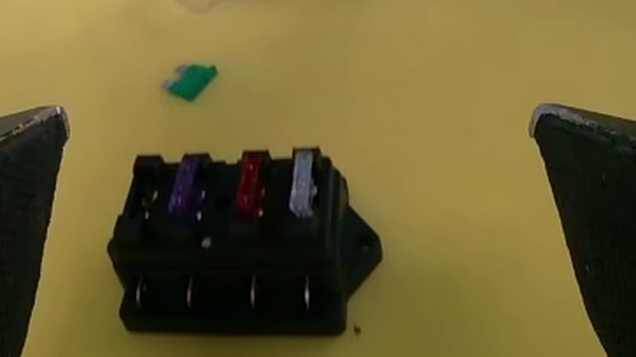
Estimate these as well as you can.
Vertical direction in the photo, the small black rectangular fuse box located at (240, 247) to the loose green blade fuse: up.
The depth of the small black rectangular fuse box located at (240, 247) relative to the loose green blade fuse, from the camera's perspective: closer.
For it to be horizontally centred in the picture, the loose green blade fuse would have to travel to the right.
